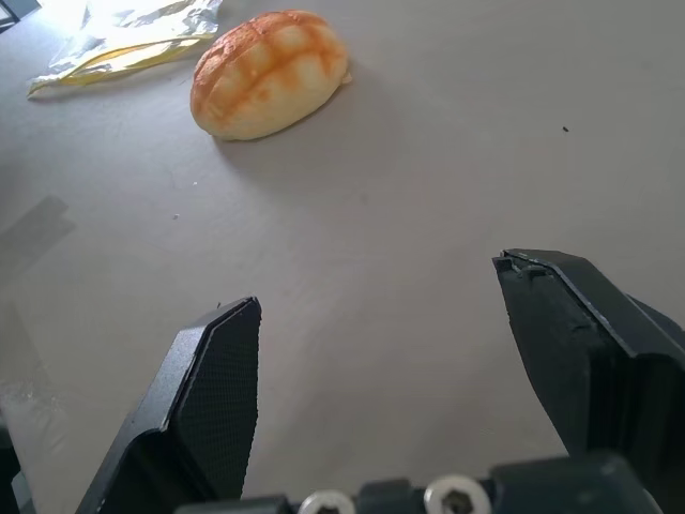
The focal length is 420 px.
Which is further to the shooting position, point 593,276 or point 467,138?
point 467,138

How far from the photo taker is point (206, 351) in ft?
0.242

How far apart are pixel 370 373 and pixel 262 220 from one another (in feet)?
0.304

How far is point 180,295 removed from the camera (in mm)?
177

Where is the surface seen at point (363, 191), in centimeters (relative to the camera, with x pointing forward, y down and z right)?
(18.2, -2.8, 1.2)

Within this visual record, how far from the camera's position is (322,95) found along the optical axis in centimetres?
22.6

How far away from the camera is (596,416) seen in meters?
0.063

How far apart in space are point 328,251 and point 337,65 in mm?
115

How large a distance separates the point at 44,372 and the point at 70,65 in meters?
0.306

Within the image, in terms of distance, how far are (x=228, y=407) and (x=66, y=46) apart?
1.483 ft

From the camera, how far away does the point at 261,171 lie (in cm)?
21.3

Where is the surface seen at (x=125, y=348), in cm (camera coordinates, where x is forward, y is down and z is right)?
(16.8, 3.7, -8.4)

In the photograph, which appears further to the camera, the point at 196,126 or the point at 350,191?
the point at 196,126

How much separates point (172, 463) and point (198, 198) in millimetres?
169

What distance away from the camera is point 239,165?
0.726 ft

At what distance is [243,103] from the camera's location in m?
0.219

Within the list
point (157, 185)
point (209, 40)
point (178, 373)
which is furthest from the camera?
point (209, 40)

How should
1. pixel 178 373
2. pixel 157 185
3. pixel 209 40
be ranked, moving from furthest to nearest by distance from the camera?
1. pixel 209 40
2. pixel 157 185
3. pixel 178 373

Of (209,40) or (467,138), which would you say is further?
(209,40)

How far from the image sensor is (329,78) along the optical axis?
0.735 ft

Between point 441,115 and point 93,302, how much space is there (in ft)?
0.597

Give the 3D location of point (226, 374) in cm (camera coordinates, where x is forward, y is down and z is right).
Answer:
(8.0, 2.2, -2.1)

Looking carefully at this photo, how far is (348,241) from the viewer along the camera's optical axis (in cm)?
16.8
